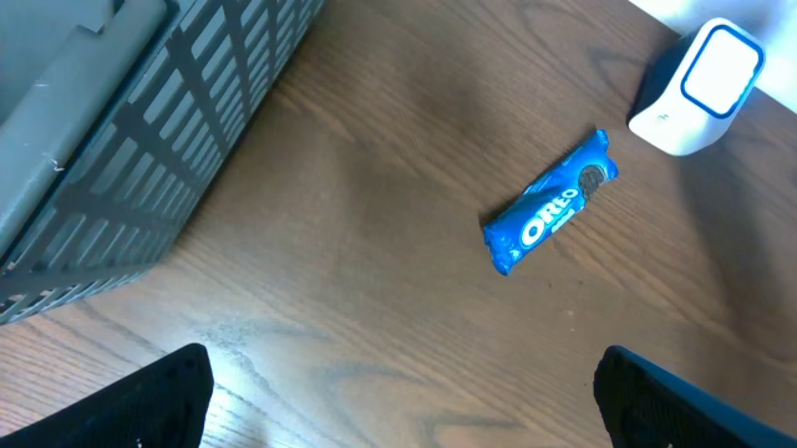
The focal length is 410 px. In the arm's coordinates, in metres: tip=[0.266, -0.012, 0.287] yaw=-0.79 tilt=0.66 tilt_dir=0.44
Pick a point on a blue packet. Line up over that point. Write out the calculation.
Blue packet: pixel (554, 198)
Spot straight below the gripper: (319, 307)
Offset right in the picture: about 0.229 m
Offset up in the picture: about 0.111 m
Picture right, in the arm's axes = (cos(yaw), sin(yaw)) = (cos(-0.79), sin(-0.79)) = (0.704, -0.710)
Picture up, in the arm's axes = (-sin(yaw), cos(yaw)) = (0.710, 0.704)
Move = offset right * picture right + offset up * picture up = 0.229 * (0.704, -0.710) + 0.111 * (0.710, 0.704) = (0.240, -0.084) m
Target = tip + move = (0.266, -0.012) + (0.240, -0.084) = (0.506, -0.096) m
Length of the move = sqrt(0.240^2 + (-0.084)^2) = 0.254 m
Already lined up (within 0.02 m)? 0.254 >= 0.02, so no
